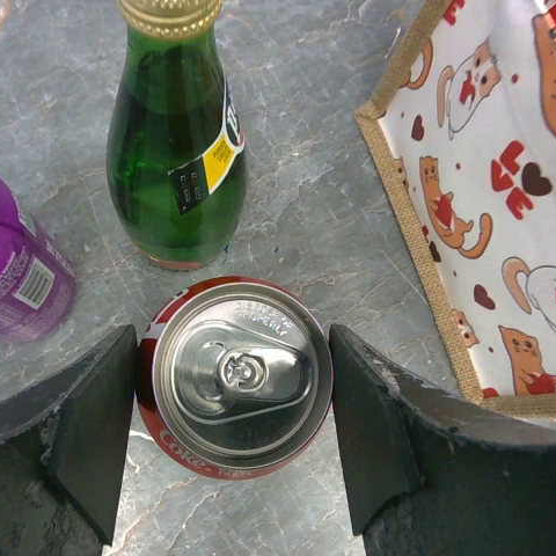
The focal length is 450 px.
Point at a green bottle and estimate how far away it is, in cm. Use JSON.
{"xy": [176, 138], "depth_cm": 15.6}
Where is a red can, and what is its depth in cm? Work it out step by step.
Location: (235, 381)
Opposite edges: (235, 277), (235, 478)
Size in pixels = 478 − 277 = 201 px
Physical size ≈ 5.8 cm
Distance = focal length × physical size / size in pixels = 450 × 5.8 / 201 = 13.0 cm
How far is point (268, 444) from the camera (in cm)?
12.8
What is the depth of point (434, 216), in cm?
26.6
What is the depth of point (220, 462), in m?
0.126
